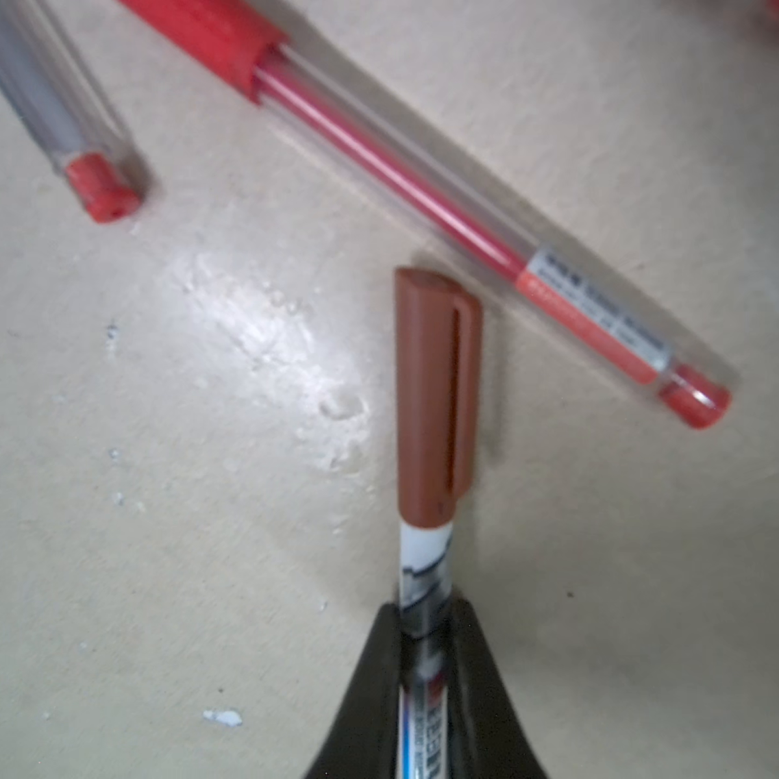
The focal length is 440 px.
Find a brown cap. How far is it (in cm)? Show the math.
Pixel: (439, 309)
Endpoints: (397, 398), (477, 397)
Size in the image = sqrt((477 - 397)^2 + (398 - 397)^2) = 80 px
Real size ≈ 1.3 cm
Distance from the camera = focal length * real size / size in the image = 440 * 1.3 / 80 = 7.2 cm
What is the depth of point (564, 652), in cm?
9.5
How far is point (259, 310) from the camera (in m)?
0.08
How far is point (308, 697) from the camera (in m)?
0.11
